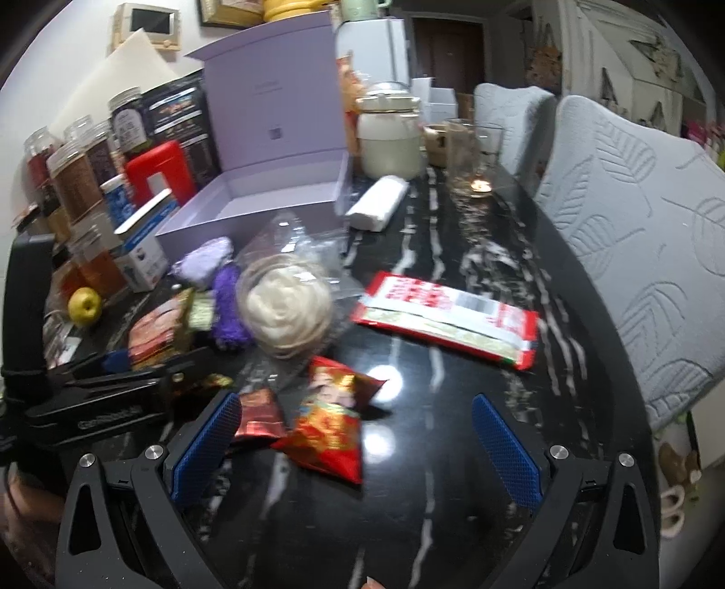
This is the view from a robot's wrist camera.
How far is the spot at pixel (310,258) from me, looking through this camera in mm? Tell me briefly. It's roughly 200 mm from the lens.
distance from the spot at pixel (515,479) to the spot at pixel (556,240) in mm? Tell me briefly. Estimated: 315 mm.
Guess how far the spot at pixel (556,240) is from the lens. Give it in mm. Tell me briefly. Approximately 272 mm.
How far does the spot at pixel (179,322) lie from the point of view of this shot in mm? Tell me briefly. Approximately 162 mm.
